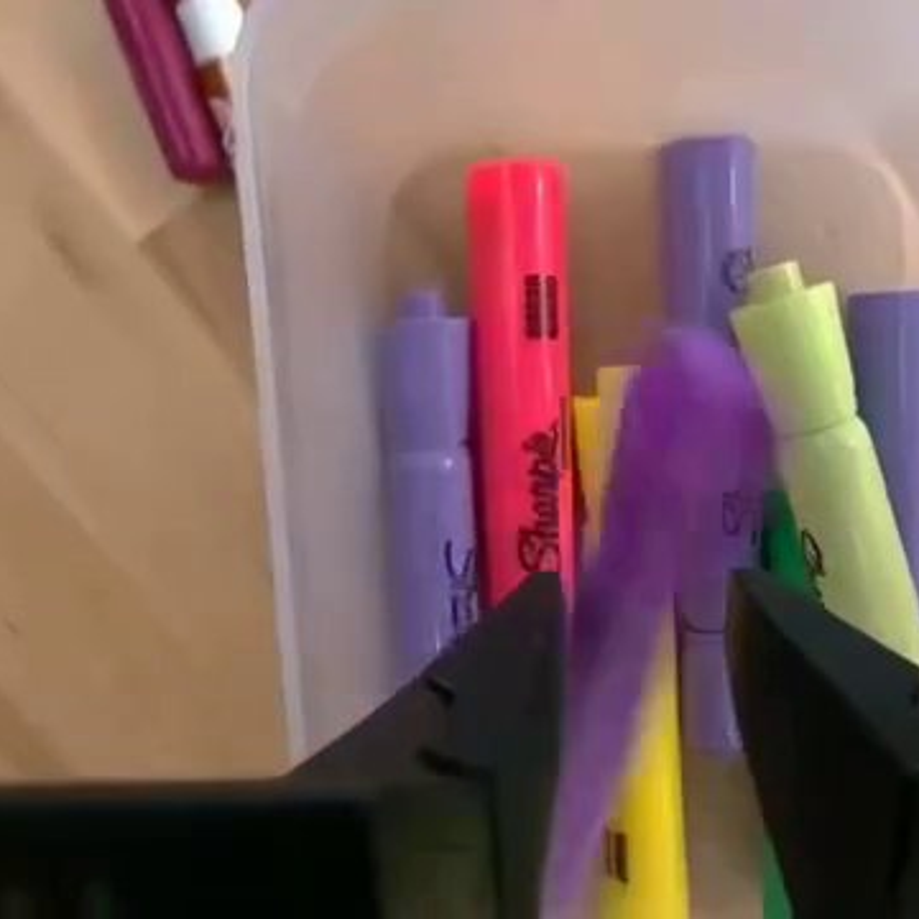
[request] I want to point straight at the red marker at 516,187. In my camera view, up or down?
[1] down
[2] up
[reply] [2]
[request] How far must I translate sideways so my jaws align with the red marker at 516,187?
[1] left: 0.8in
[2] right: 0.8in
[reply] [1]
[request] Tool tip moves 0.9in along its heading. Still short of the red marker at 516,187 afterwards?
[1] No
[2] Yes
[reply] [2]
